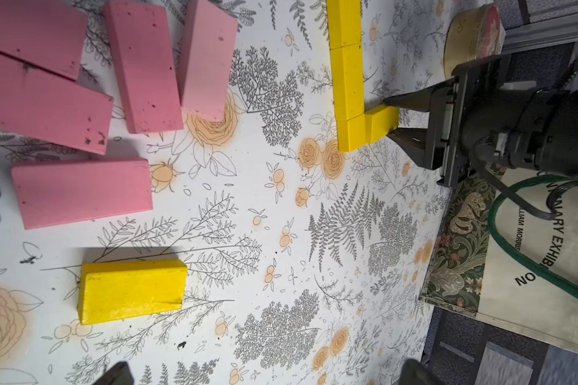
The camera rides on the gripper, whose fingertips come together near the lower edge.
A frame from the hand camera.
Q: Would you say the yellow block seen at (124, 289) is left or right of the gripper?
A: left
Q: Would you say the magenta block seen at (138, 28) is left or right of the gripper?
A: left
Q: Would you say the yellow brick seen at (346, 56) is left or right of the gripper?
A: right
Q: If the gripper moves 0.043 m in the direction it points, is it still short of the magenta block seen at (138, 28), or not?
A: yes
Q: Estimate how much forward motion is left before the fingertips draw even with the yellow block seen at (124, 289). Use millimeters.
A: 67 mm
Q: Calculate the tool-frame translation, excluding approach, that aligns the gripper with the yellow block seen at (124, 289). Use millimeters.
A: left by 83 mm / down by 22 mm
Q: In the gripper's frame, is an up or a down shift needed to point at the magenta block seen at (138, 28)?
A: up
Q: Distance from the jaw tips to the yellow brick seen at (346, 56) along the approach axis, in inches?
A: 8.7 in
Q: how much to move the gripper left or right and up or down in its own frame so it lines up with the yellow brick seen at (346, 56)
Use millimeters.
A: right by 76 mm / up by 98 mm
